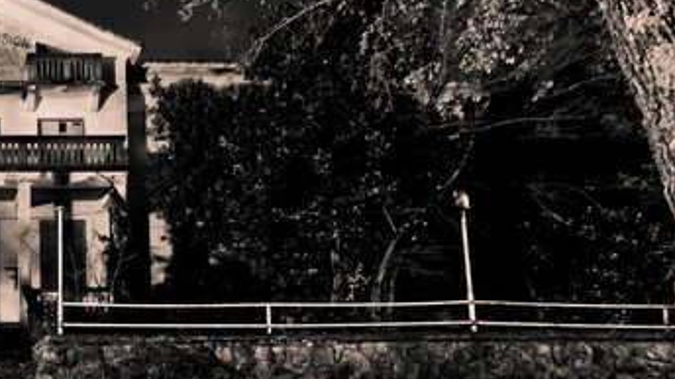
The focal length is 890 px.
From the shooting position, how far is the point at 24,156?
23014mm

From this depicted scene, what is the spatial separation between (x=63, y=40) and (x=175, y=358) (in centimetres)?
1536

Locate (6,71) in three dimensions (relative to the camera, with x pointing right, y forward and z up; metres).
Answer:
(-9.34, 24.65, 3.34)

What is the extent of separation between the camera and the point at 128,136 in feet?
81.7

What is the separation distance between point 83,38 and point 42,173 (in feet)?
15.6

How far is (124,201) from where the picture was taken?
22.7 m

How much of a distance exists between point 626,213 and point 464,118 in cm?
394

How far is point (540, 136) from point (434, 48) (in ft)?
14.8

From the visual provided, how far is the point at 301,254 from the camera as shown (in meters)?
17.6

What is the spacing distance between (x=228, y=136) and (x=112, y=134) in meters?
6.61

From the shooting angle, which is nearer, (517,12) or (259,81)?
(517,12)

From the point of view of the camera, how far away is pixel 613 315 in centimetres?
1867

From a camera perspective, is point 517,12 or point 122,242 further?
point 122,242

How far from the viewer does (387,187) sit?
17.4 meters

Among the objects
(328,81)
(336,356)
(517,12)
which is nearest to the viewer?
(517,12)

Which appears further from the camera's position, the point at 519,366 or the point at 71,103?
the point at 71,103

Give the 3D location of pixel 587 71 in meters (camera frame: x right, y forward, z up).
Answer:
(5.09, 18.83, 2.40)

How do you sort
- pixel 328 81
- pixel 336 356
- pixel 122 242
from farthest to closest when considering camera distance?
pixel 122 242 > pixel 328 81 > pixel 336 356

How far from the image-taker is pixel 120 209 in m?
22.4

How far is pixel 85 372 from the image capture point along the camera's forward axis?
12.7m

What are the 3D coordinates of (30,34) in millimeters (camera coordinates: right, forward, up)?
(-8833, 25173, 4469)

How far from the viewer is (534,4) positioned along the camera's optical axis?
37.8 feet

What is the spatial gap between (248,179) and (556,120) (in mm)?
6608
